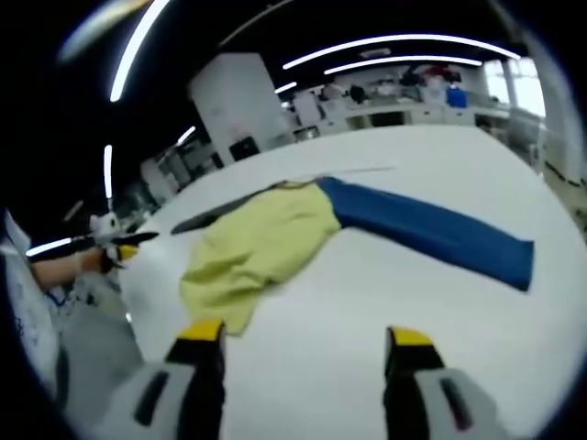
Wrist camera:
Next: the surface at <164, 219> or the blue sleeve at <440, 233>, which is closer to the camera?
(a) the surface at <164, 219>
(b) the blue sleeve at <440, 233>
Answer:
b
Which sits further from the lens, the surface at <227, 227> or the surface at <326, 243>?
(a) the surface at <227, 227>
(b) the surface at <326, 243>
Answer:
a
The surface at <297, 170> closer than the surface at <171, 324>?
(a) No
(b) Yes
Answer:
a
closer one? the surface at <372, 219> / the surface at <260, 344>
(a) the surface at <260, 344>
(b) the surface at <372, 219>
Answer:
a
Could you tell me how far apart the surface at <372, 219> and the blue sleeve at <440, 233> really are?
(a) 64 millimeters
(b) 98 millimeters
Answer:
b
